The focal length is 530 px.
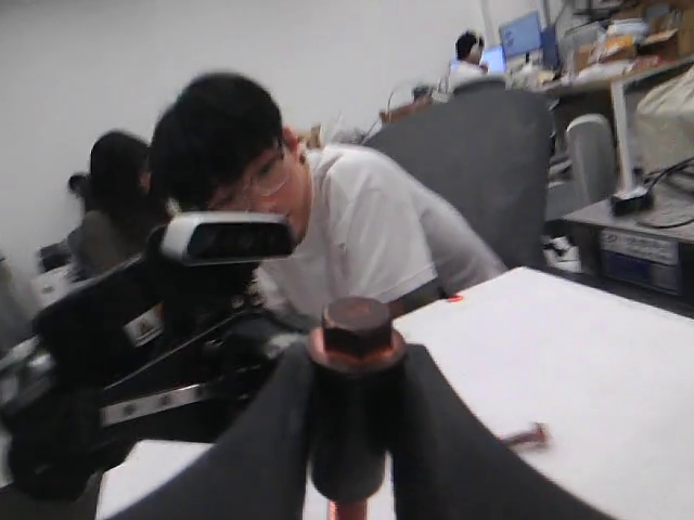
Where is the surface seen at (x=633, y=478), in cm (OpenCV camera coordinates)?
(19.8, 17.2, 37.6)

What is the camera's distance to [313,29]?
121.26 inches

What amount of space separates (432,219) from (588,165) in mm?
382

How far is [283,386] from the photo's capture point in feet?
0.300

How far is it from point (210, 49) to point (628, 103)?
2.395 m

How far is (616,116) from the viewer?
3.006 metres

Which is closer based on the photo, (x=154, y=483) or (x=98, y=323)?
(x=98, y=323)

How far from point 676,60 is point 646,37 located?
27.0 centimetres

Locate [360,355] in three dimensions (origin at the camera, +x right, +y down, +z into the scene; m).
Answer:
(0.001, 0.023, 0.100)

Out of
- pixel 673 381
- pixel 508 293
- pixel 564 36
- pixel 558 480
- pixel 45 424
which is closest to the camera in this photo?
pixel 45 424

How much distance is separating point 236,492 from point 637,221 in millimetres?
749

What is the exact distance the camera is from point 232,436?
0.076 m

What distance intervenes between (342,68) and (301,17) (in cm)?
36.0

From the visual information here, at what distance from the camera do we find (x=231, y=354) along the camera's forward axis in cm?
24.0

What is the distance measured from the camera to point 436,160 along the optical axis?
1.203m

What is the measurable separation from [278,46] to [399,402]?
3.154 m

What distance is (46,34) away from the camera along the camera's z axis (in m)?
2.591

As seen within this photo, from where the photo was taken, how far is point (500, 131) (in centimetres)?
114.8

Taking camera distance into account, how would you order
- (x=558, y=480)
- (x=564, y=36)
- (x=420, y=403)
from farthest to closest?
1. (x=564, y=36)
2. (x=558, y=480)
3. (x=420, y=403)

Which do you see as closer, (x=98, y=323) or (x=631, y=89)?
(x=98, y=323)

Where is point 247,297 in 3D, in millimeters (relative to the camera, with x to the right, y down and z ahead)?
(-52, 30, 258)

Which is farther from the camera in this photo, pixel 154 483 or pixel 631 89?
pixel 631 89

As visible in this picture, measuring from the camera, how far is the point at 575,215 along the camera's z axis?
2.619 ft
